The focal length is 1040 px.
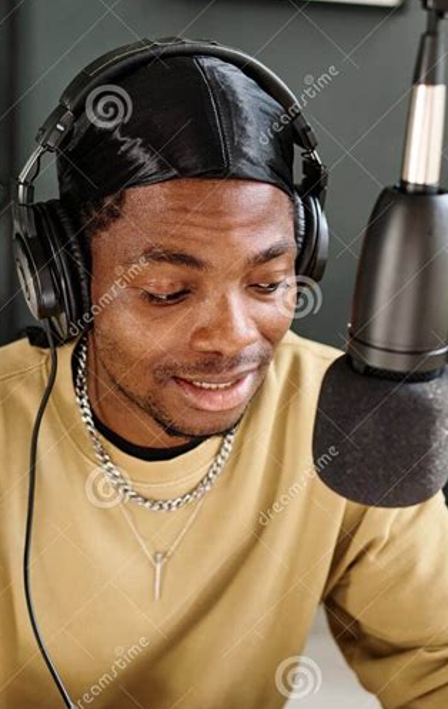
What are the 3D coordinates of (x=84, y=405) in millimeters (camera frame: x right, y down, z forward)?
(-151, 56, 1130)

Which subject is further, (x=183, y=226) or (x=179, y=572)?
(x=179, y=572)

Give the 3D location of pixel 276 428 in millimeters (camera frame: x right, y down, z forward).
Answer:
(61, 87, 1219)

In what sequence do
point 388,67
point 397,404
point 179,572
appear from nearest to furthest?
point 397,404
point 179,572
point 388,67

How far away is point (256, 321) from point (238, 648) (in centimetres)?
42

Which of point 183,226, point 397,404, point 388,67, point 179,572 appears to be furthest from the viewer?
point 388,67

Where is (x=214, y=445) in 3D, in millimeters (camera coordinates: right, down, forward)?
(-10, 103, 1169)

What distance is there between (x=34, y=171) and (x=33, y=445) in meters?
0.28

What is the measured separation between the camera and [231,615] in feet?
3.91

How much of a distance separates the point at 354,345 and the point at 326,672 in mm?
1925

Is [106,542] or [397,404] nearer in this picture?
[397,404]

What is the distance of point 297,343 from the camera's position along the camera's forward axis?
4.17ft

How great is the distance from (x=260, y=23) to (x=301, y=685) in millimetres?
1451

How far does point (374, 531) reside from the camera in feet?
3.79

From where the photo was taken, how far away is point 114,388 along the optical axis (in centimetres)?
112

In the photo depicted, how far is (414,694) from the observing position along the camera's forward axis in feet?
3.66

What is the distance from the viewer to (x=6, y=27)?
221 centimetres

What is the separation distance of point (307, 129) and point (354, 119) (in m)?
1.42

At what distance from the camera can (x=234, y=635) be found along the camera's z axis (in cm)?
120

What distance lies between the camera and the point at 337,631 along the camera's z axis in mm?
1262

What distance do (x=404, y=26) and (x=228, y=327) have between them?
1.54m

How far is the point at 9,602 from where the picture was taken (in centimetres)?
114

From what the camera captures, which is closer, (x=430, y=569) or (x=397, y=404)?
(x=397, y=404)
